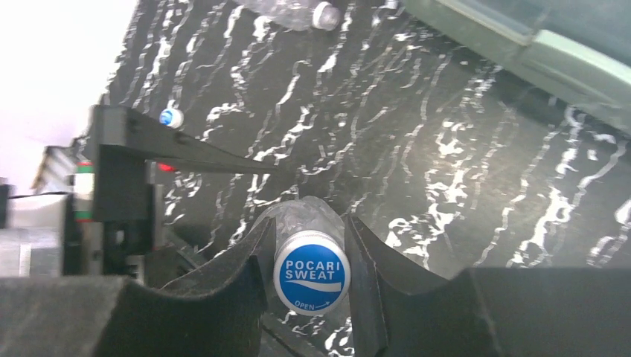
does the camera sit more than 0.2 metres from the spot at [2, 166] Yes.
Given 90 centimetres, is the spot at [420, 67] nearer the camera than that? Yes.
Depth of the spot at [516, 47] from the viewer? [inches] 11
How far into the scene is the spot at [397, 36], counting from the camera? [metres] 0.41
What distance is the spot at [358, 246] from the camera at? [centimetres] 10
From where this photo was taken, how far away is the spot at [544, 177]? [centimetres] 35
